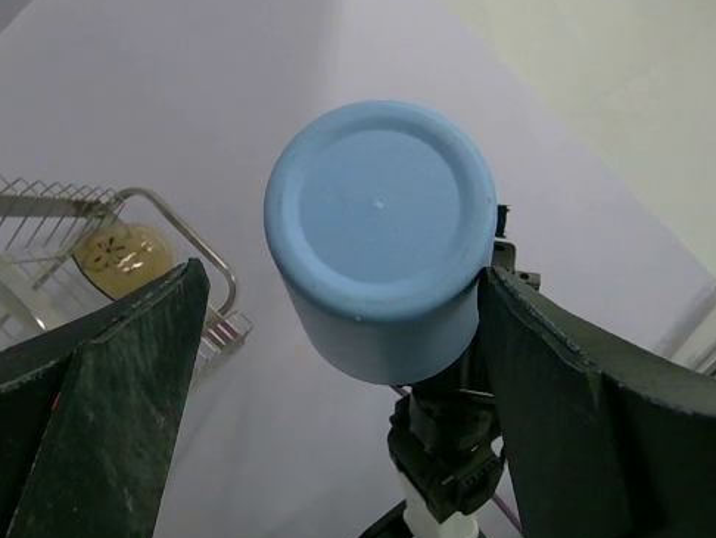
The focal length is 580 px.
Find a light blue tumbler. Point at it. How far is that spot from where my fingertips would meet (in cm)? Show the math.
Where the fingertips would meet: at (340, 275), depth ≈ 14.9 cm
Light blue tumbler: at (380, 202), depth ≈ 15.1 cm
Ahead = object depth − fingertip depth = 15.1 − 14.9 = 0.2 cm
Right of the fingertips ≈ 1.0 cm
Down from the fingertips ≈ -1.9 cm
Total distance = √(ahead² + right² + down²) = √(0.2² + 1.0² + (-1.9)²) = 2.2 cm
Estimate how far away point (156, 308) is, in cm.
11.5
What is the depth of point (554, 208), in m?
0.84
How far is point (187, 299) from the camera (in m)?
0.14
